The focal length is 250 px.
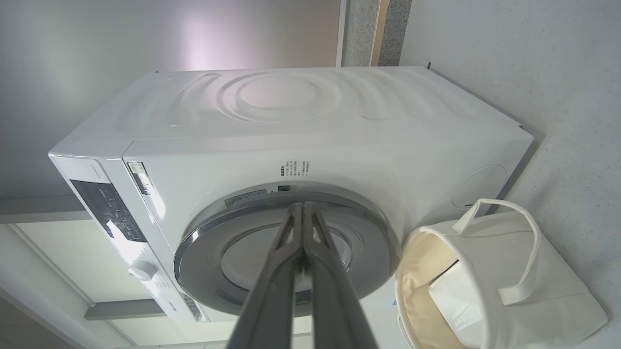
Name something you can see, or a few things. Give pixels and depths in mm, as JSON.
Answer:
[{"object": "door", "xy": [199, 256], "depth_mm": 494}]

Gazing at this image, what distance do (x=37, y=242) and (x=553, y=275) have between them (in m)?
2.362

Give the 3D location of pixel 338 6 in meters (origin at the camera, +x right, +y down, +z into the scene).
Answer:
(0.125, -0.756, 1.103)

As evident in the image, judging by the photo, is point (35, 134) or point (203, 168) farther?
point (35, 134)

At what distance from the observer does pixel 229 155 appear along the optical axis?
39.5 cm

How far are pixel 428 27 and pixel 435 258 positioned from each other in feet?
2.281

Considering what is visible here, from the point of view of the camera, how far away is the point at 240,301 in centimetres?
60.9

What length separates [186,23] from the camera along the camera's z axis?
41.24 inches

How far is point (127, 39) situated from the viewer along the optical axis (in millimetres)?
1041

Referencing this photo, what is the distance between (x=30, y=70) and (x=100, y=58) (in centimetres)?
33.7

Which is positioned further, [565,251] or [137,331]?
[137,331]

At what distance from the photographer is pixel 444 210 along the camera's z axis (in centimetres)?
53.7

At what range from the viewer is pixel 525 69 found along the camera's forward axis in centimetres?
47.7

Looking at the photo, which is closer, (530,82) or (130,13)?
(530,82)

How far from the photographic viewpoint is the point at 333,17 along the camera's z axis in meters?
1.125

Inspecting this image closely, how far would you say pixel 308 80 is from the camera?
0.650m

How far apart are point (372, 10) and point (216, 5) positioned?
0.653m

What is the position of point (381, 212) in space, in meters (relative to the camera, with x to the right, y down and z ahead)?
(0.133, 0.072, 0.475)
